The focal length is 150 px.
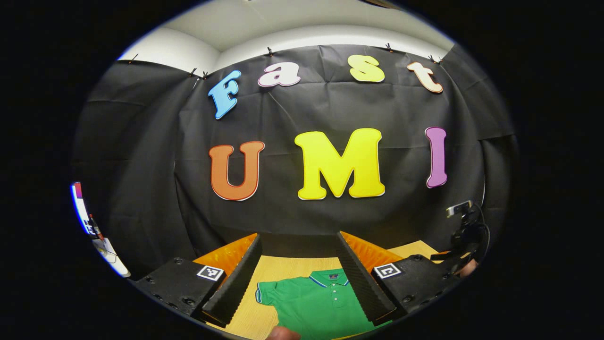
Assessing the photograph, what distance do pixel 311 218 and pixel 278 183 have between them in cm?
20.4

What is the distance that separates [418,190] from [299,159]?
52.3 centimetres

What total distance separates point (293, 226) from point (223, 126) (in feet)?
2.047

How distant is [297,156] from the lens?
0.584 m

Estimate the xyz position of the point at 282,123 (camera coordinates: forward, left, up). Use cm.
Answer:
(60.4, 7.3, 23.3)

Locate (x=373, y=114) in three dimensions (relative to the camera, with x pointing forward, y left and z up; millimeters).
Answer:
(531, -305, 269)

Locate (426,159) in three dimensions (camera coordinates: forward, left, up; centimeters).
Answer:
(46.5, -52.7, 5.8)

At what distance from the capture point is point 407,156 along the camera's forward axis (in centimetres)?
51.0

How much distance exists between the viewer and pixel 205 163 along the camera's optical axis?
25.96 inches

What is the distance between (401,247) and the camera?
53.1 centimetres

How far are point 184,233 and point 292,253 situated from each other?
61.1 cm

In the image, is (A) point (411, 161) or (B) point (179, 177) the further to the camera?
(B) point (179, 177)

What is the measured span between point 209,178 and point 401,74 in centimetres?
116.9

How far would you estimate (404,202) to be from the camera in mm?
506

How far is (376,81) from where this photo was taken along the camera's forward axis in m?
0.526

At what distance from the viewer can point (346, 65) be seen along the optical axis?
1.793ft

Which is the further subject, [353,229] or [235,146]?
[235,146]

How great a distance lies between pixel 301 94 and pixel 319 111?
0.441 ft

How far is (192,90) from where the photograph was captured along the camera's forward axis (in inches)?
27.49

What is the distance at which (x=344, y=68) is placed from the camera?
54.8 cm

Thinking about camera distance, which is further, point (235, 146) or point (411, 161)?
point (235, 146)
